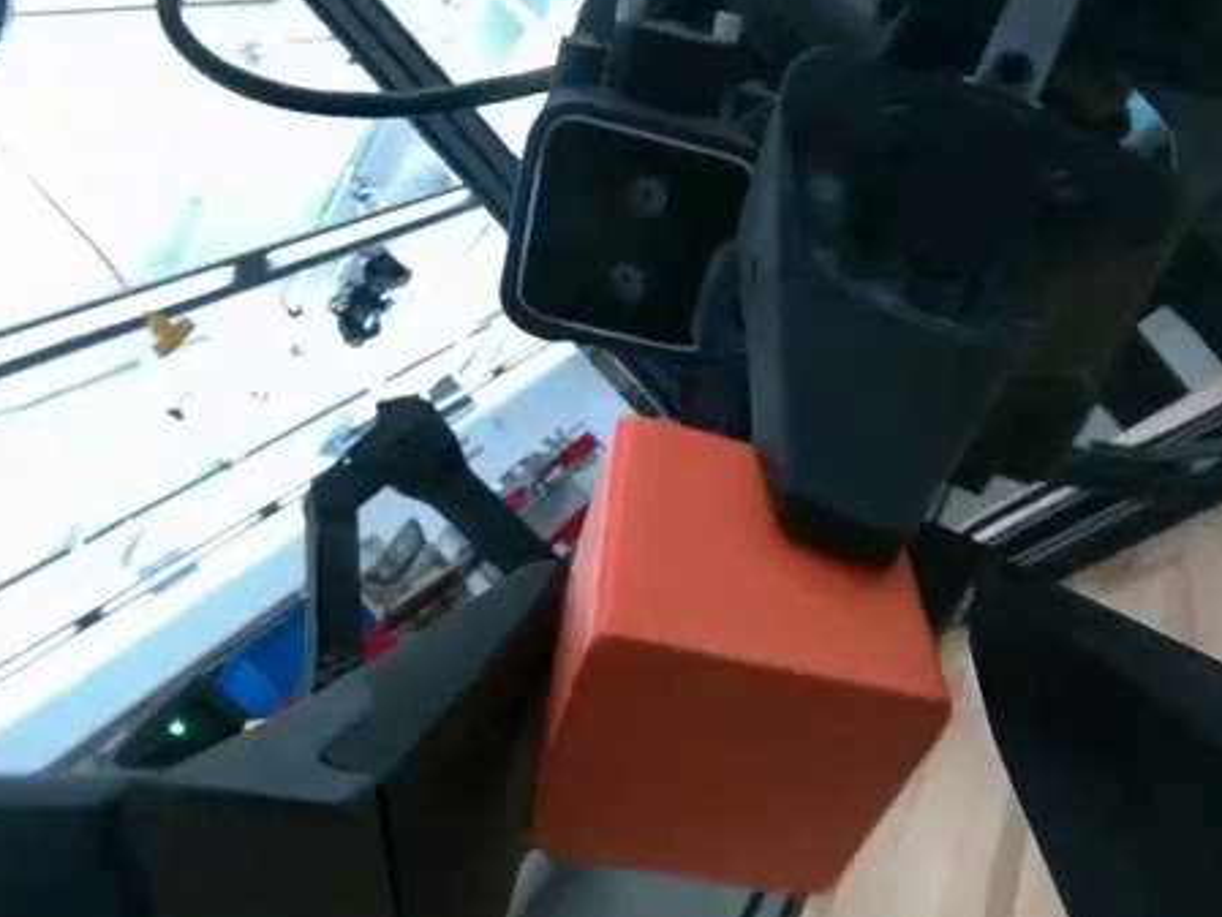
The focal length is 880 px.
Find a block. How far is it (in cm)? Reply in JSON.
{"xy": [722, 668], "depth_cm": 7.2}
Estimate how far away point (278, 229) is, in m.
3.838
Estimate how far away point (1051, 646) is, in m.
0.088
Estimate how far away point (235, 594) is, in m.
3.926
